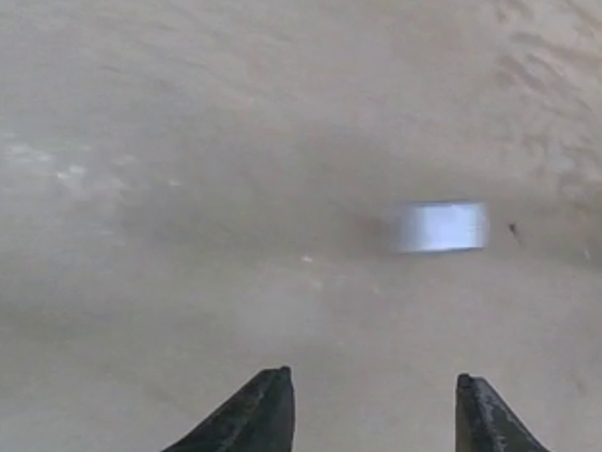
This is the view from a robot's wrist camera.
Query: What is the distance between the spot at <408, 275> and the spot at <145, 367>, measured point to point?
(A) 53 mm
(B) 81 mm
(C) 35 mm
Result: (B) 81 mm
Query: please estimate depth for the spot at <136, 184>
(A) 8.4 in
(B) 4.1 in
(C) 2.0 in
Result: (A) 8.4 in
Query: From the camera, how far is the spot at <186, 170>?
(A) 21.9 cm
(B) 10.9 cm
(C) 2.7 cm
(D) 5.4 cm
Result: (A) 21.9 cm
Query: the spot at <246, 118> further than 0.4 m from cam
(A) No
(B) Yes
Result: (A) No
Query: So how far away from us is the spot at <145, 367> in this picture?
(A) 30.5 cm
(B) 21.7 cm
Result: (B) 21.7 cm
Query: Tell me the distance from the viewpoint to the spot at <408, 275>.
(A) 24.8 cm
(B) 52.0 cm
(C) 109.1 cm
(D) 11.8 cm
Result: (A) 24.8 cm
